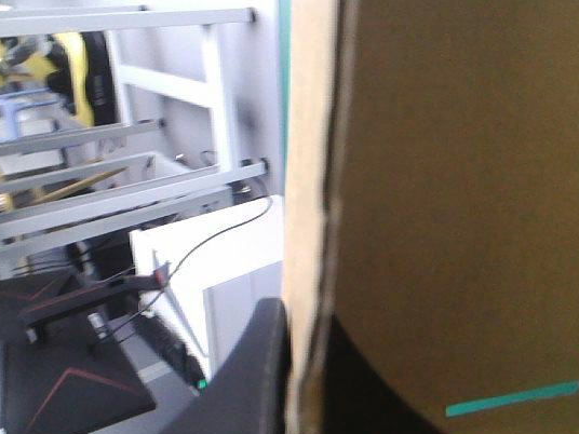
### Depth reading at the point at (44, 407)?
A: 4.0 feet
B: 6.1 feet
A

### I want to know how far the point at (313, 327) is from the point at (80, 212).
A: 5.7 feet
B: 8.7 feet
A

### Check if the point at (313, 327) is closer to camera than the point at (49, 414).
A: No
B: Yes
B

